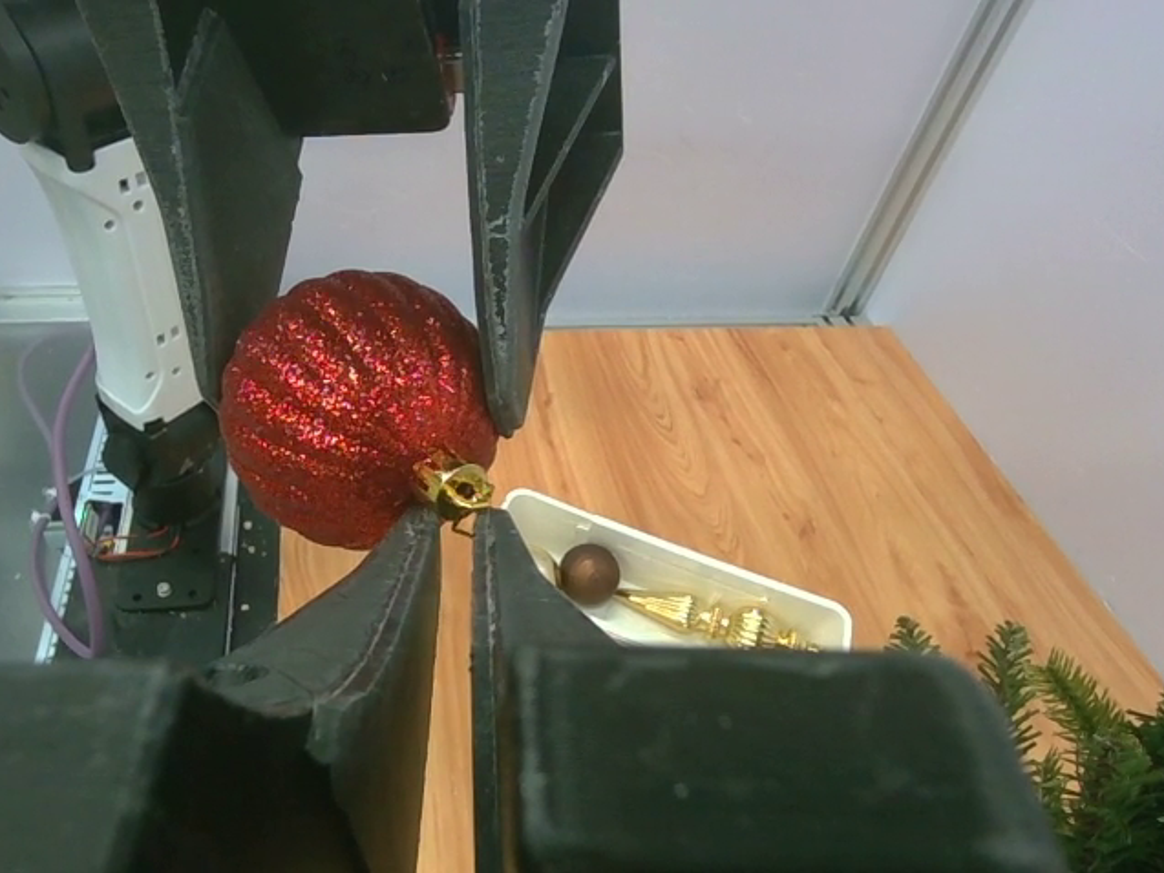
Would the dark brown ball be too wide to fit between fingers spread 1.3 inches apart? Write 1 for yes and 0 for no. 1
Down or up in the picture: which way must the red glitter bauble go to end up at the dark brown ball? down
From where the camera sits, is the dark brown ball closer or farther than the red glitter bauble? farther
